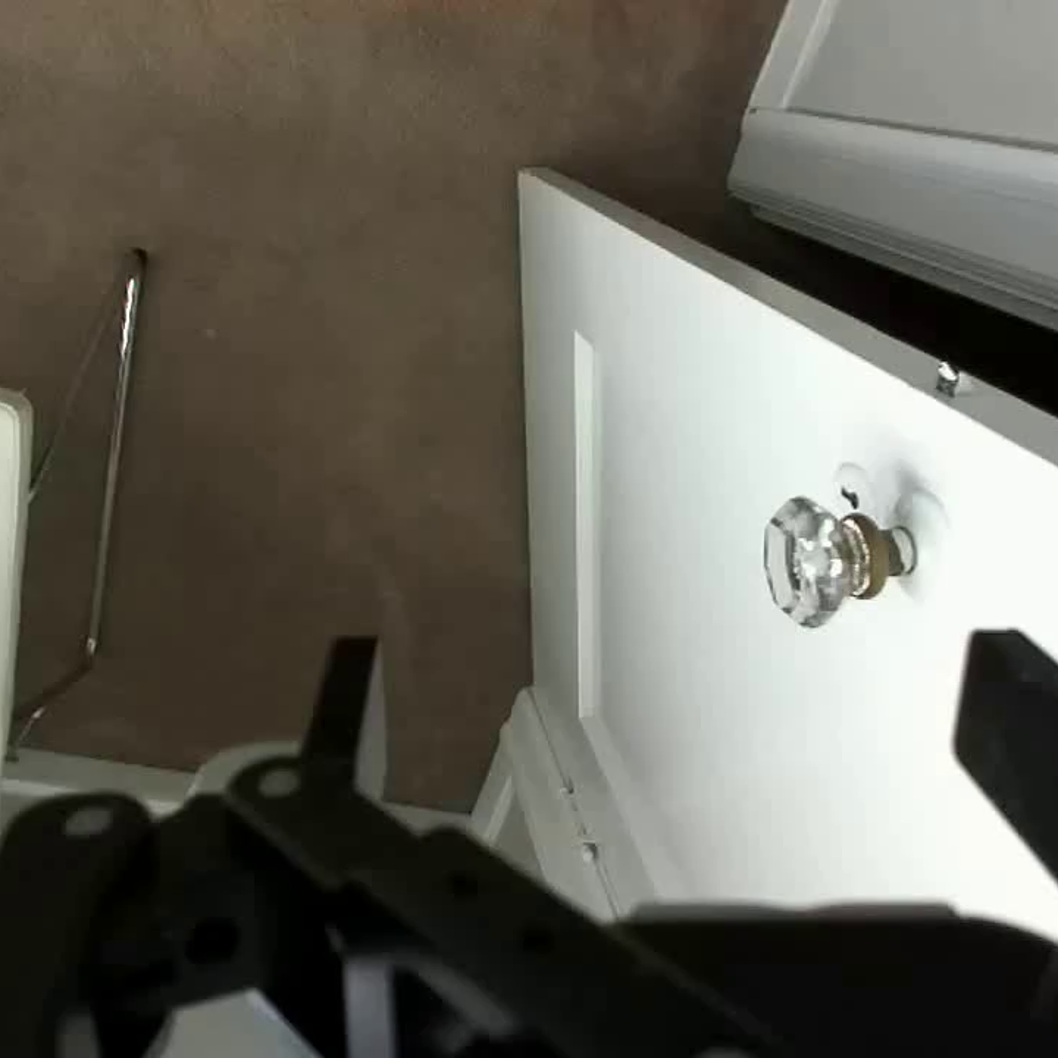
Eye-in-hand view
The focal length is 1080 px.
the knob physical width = 5.0 centimeters
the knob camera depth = 44.5 centimeters
